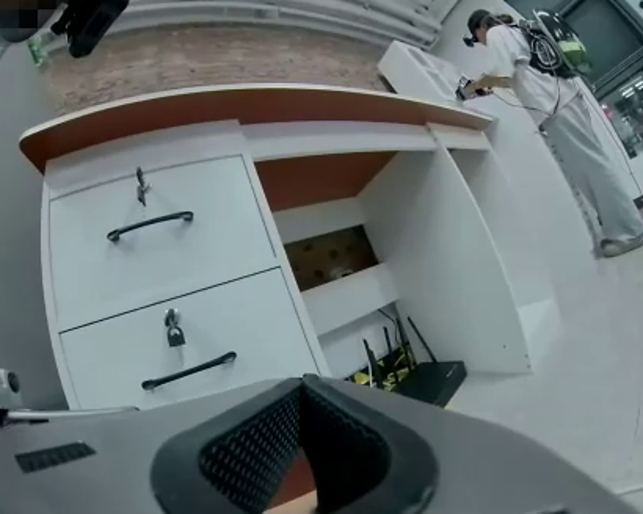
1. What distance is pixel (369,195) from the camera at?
33.4 inches
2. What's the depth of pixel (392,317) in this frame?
33.7 inches
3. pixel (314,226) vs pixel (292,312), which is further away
Pixel (314,226)
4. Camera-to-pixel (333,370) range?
30.9 inches
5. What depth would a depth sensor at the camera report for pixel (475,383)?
21.6 inches
